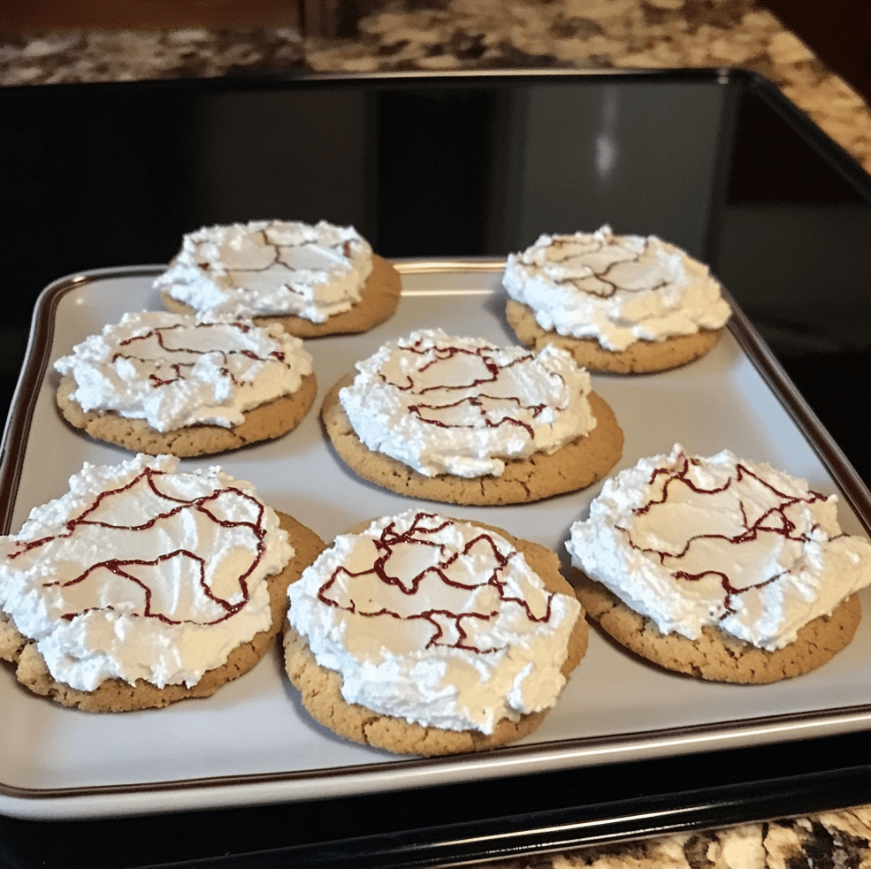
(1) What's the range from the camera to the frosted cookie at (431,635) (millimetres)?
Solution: 384 millimetres from the camera.
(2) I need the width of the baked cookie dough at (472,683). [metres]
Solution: It's about 0.078 metres across.
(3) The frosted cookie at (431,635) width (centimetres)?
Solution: Maybe 8.4 centimetres.
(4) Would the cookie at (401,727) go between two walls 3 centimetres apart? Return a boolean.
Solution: false
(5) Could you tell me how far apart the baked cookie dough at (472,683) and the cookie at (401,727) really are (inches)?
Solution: roughly 0.9 inches
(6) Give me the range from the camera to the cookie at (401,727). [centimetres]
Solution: 36.9 centimetres from the camera.
